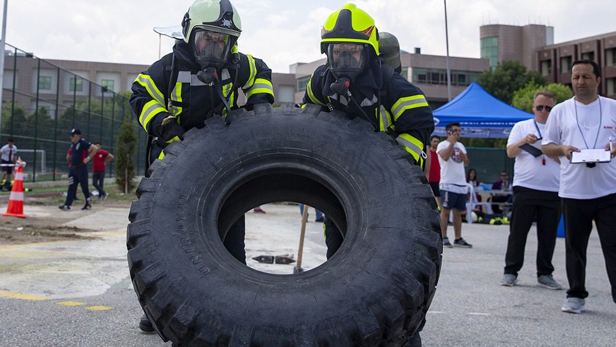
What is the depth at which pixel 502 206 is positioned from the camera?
690 inches

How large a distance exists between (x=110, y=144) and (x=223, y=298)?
2829cm

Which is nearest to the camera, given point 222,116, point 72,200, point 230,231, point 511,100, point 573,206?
point 222,116

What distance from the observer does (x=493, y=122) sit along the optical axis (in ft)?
52.5

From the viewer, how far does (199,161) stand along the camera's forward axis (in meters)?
2.97

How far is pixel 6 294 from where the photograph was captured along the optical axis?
497 cm

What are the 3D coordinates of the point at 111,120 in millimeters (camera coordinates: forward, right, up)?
(29429, -8594, 2297)

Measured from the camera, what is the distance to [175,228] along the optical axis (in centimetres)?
277

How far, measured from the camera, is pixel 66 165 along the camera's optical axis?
23603 mm

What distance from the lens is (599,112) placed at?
5.38 meters

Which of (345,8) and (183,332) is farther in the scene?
(345,8)

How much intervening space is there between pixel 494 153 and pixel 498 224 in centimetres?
904

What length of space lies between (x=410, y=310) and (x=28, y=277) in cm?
417

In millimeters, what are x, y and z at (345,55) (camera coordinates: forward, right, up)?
(3518, 193, 612)

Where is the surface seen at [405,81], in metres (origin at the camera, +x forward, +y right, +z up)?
(3.68, 0.53, 0.50)

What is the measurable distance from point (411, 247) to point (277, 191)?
97cm

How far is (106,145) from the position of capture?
28967 millimetres

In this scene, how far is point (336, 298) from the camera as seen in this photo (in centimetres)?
256

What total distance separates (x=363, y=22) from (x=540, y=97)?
4.08 m

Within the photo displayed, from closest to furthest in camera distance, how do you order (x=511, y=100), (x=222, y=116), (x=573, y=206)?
(x=222, y=116)
(x=573, y=206)
(x=511, y=100)

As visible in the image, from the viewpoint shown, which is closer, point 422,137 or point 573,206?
point 422,137

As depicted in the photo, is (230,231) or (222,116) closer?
(222,116)

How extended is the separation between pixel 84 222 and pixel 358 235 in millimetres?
9846
